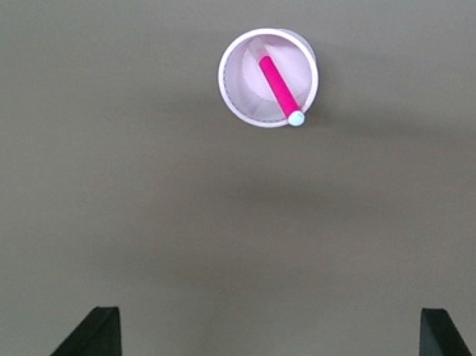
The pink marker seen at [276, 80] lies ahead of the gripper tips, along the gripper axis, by 325 mm.
